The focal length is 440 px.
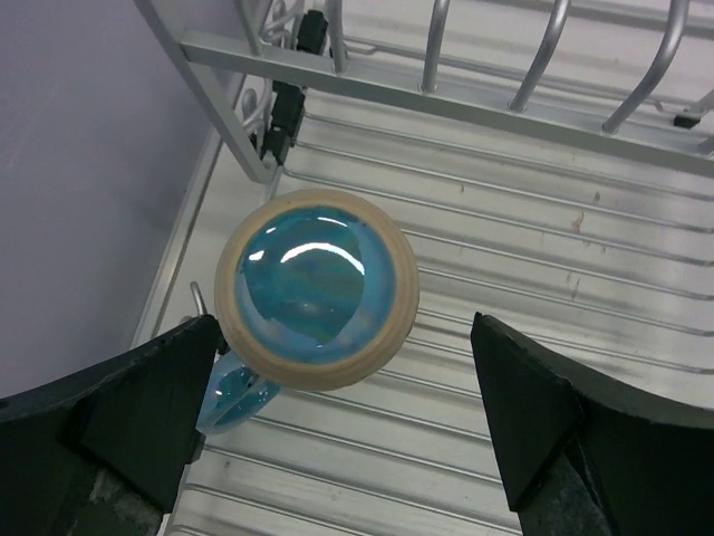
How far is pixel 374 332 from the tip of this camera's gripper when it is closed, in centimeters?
2.3

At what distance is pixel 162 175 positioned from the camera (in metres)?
0.35

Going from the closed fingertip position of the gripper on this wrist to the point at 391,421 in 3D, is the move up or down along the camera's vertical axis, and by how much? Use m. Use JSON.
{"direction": "down", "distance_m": 0.083}

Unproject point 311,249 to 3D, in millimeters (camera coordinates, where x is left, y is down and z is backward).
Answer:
(21, -9, -174)

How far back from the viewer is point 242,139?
213 millimetres

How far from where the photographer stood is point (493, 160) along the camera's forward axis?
353mm

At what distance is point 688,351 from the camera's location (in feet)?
1.03

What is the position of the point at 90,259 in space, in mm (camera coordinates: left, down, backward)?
(188, -8, -297)

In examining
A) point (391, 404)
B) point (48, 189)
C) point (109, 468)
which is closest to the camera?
point (109, 468)

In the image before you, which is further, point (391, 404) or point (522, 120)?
point (391, 404)

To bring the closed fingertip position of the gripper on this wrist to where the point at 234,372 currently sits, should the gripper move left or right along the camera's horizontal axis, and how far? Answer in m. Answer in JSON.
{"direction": "left", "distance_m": 0.046}

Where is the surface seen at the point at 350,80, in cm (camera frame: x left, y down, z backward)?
(0.4, -6.2, -14.0)

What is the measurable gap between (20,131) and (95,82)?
61 mm

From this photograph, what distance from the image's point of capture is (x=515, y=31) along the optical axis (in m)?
0.38

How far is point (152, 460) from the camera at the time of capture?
4.09 inches

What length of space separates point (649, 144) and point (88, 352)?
35.9 centimetres

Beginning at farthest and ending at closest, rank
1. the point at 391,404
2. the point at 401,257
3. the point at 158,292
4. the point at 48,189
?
the point at 158,292, the point at 391,404, the point at 48,189, the point at 401,257

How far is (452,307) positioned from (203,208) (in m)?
0.21

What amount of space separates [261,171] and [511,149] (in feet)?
0.69

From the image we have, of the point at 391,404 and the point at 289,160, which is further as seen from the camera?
the point at 289,160

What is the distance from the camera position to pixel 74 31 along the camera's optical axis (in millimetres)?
242

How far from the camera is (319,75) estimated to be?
14.2 centimetres

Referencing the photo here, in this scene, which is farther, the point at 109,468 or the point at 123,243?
the point at 123,243

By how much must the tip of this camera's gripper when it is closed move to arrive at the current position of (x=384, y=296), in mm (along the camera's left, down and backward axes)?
(-16, -15, -22)

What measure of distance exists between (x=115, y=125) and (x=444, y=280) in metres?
0.26

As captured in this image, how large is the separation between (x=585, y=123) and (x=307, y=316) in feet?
0.38

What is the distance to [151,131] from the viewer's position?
0.33 m
